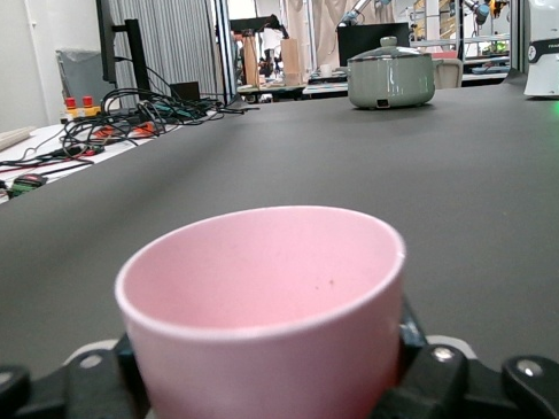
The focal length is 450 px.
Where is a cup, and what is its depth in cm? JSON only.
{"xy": [263, 313], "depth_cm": 14.9}
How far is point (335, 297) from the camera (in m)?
0.142
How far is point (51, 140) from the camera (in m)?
1.241
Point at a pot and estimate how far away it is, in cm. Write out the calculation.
Location: (390, 76)
Endpoints: (349, 72), (433, 72)
Span in pixels = 433 − 349 = 84 px
True span ≈ 22.9 cm
Depth = focal length × true span ÷ span in pixels = 450 × 22.9 ÷ 84 = 122.7 cm
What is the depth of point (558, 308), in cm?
22.1
